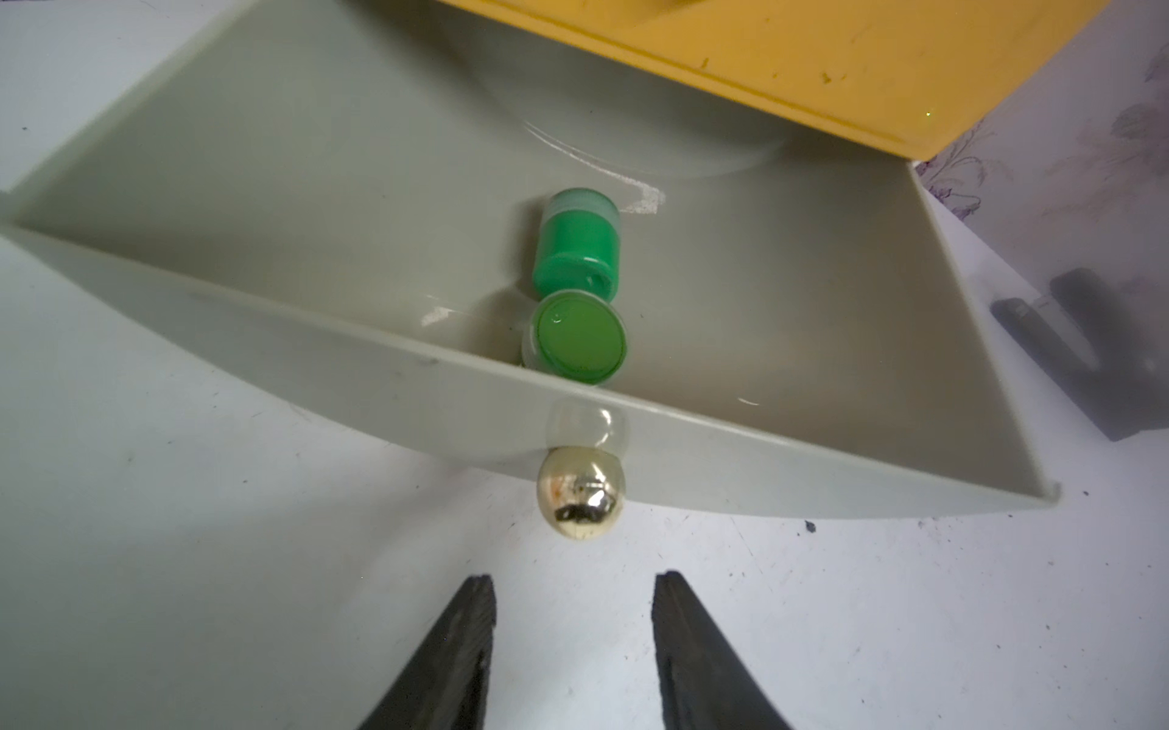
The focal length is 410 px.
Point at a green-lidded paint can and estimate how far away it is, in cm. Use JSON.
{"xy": [578, 249], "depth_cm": 15.0}
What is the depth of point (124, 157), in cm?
7.6
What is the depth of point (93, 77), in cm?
19.0
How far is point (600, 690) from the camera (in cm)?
13.6
